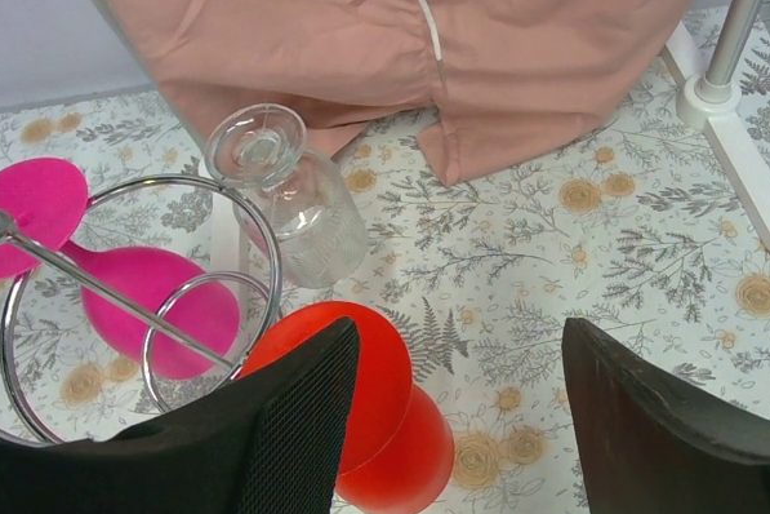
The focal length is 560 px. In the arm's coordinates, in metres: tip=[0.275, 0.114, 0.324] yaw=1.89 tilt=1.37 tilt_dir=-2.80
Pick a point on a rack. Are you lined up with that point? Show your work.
Rack: pixel (105, 289)
Where the gripper would land if it went straight down: (513, 483)
Gap right in the image ≈ -0.200 m
Gap up in the image ≈ 0.070 m
Image right, in the arm's axes = (cos(yaw), sin(yaw)) = (cos(1.89), sin(1.89)) = (-0.314, 0.949)
Image up, in the arm's axes = (-sin(yaw), cos(yaw)) = (-0.949, -0.314)
Move = gap right * image right + gap up * image up = -0.200 * (-0.314, 0.949) + 0.070 * (-0.949, -0.314) = (-0.004, -0.212) m
Target = tip + move = (0.275, 0.114) + (-0.004, -0.212) = (0.271, -0.098) m
Length of the move = sqrt((-0.004)^2 + (-0.212)^2) = 0.212 m
Lined up (within 0.02 m)? 0.212 >= 0.02, so no
